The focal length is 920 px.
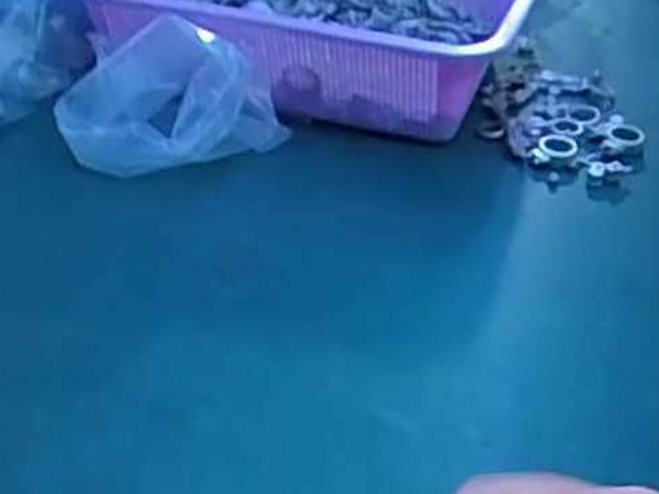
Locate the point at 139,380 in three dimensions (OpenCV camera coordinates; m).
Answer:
(-0.090, 0.064, 0.445)

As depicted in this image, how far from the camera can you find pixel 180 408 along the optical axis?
422mm

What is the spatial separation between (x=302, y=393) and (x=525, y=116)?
0.271 metres

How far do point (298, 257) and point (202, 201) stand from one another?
0.070 metres

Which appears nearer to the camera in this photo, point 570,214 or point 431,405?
point 431,405

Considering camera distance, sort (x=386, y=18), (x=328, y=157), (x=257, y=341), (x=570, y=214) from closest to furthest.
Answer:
(x=257, y=341), (x=570, y=214), (x=328, y=157), (x=386, y=18)

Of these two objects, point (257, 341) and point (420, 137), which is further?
point (420, 137)

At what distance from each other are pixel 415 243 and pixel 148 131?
6.83 inches

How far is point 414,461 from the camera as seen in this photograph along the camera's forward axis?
1.283ft

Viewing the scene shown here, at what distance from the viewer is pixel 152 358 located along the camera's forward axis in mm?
457

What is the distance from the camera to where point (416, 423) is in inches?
16.14

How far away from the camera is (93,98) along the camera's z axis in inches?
23.27

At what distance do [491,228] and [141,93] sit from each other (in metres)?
0.257

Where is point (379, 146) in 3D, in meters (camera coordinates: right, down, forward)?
(0.034, -0.066, 0.611)

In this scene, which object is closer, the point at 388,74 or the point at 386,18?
the point at 388,74

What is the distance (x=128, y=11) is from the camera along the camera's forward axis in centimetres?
62.0

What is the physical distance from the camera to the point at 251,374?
436 millimetres

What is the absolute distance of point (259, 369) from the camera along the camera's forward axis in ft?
1.442

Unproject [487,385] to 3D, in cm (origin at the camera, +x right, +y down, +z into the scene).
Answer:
(7.6, 6.6, 43.4)

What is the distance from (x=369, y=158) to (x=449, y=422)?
236 millimetres

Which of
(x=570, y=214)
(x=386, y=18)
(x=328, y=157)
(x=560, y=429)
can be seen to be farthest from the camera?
(x=386, y=18)

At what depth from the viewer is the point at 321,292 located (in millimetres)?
495

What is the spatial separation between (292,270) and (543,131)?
0.631ft
